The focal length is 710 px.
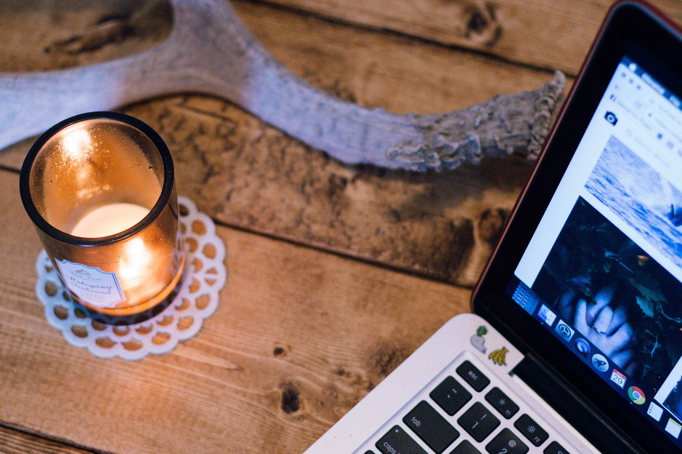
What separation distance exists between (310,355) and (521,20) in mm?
422

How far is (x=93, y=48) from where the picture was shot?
2.35 ft

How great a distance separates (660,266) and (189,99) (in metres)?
0.46

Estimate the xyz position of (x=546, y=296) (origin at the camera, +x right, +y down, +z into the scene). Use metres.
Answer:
(0.15, 0.05, 0.51)

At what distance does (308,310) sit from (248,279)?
6 cm

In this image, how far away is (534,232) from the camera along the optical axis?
495 mm

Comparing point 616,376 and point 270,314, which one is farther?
point 270,314

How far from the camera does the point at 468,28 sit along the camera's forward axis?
0.75m

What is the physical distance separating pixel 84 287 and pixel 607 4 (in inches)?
23.7

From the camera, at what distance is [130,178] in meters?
0.58

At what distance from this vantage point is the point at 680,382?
46cm

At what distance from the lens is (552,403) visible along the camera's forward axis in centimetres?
52

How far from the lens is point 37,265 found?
609 mm

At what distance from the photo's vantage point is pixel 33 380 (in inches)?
22.3

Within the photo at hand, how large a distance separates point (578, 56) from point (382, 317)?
1.15 ft

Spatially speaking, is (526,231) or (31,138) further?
(31,138)

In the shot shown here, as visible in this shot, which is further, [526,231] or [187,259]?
[187,259]

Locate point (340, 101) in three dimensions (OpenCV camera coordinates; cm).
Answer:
(0, -11, 65)

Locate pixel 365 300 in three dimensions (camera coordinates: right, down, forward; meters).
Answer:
(0.02, 0.07, 0.62)

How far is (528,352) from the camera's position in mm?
538

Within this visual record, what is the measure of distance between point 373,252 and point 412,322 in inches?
2.9
